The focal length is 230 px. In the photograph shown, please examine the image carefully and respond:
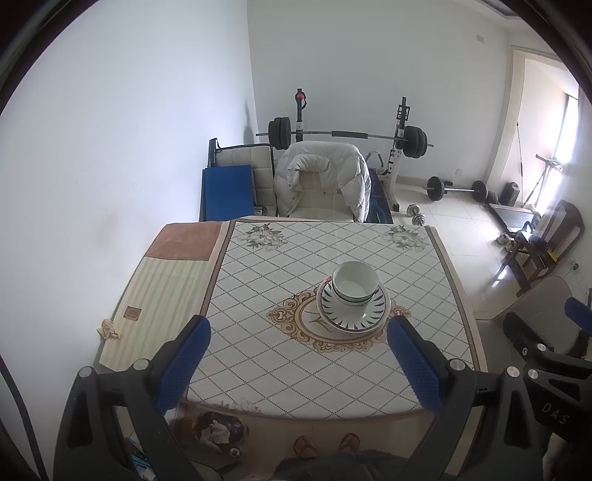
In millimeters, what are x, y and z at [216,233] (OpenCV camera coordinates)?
(-312, -70, 838)

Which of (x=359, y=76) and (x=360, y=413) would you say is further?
(x=359, y=76)

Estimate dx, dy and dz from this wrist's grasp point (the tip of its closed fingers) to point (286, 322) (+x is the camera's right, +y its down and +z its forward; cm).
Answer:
(-2.6, 15.2, 45.1)

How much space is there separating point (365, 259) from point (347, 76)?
6.514 ft

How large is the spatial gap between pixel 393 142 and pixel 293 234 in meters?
1.750

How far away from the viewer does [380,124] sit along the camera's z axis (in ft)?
6.521

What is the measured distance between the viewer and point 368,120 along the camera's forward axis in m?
1.986

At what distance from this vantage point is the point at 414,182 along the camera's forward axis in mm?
2382

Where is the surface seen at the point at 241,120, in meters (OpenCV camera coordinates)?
(-0.480, -1.127, 1.686)

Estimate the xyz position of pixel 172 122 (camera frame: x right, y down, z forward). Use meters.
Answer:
(-0.576, -0.598, 0.811)

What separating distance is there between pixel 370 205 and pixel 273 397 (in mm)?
1728

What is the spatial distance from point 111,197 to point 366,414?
3.160ft

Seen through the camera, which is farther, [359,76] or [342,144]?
[359,76]

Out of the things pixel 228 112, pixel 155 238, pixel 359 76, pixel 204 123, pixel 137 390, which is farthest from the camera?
pixel 359 76

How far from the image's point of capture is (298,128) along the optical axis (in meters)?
1.858

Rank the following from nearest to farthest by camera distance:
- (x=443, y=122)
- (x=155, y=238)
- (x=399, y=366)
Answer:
(x=399, y=366) < (x=155, y=238) < (x=443, y=122)

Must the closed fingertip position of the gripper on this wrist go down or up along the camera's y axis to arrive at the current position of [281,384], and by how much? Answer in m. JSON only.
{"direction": "down", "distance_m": 0.274}

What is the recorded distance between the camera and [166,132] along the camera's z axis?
0.786 meters

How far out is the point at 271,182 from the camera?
136.3cm

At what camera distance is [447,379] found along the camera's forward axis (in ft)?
0.206

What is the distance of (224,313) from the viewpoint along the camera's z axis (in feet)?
1.973

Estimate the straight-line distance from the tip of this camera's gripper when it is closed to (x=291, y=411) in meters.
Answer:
0.431

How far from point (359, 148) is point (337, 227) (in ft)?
5.638

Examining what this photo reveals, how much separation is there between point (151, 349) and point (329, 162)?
3.939 ft

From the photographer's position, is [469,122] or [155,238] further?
[469,122]

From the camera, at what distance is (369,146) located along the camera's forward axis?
6.918ft

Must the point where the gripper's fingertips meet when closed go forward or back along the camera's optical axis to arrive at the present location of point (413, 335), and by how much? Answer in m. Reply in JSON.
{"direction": "back", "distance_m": 0.039}
